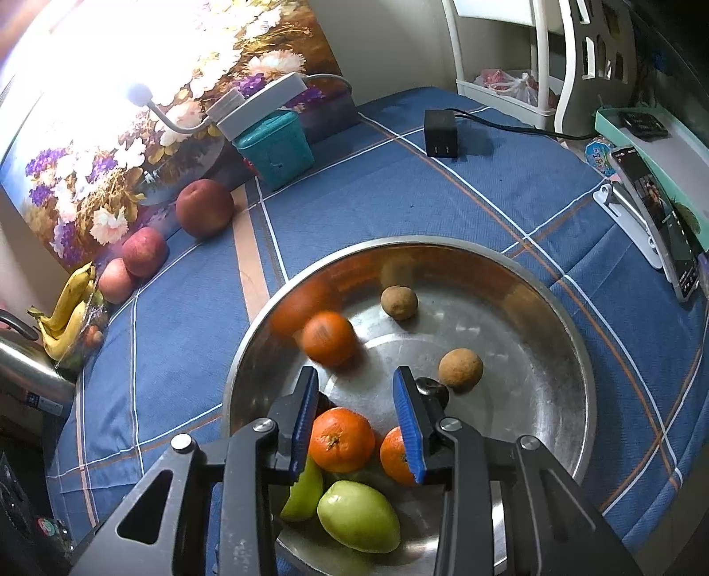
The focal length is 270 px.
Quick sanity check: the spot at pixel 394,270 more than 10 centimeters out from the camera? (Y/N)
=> Y
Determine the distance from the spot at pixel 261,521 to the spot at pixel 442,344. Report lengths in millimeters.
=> 154 millimeters
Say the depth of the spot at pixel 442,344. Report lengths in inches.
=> 6.9 inches
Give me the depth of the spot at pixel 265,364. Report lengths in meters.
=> 0.183 meters
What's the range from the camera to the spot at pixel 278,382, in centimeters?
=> 18.6 centimeters
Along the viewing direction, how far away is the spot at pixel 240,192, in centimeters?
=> 34.6 centimeters
